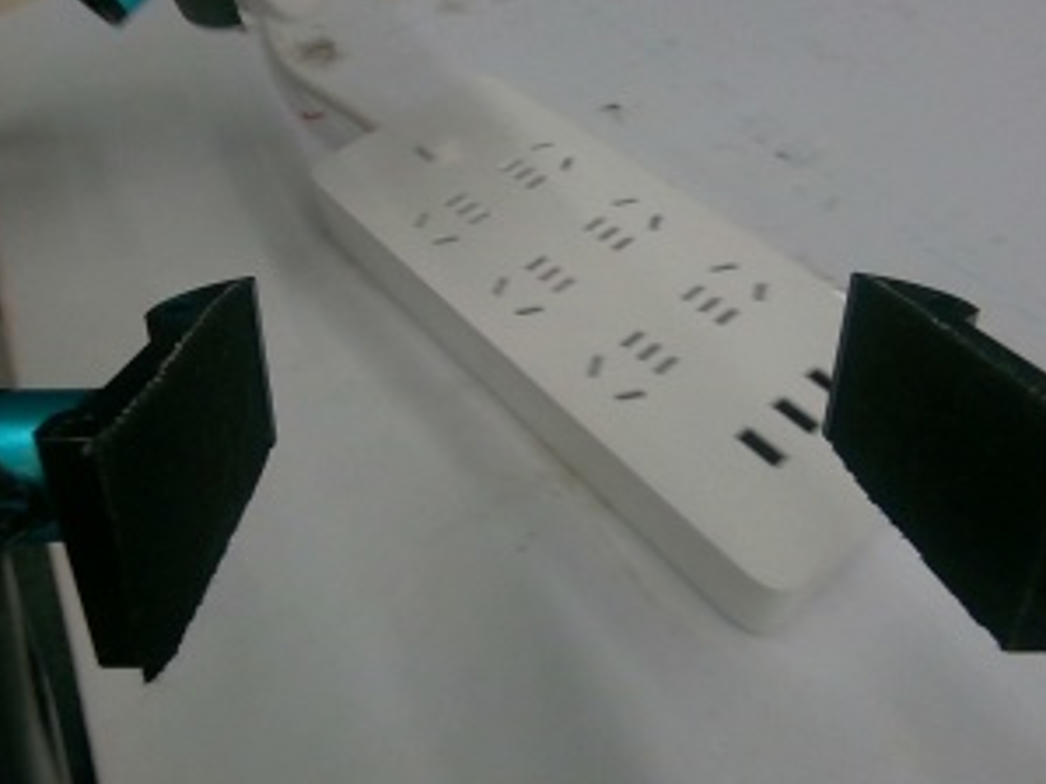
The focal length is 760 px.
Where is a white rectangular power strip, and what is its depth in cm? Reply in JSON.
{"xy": [645, 334], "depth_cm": 21.8}
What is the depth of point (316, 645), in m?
0.20
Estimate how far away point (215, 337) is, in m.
0.10
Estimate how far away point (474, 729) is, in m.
0.19
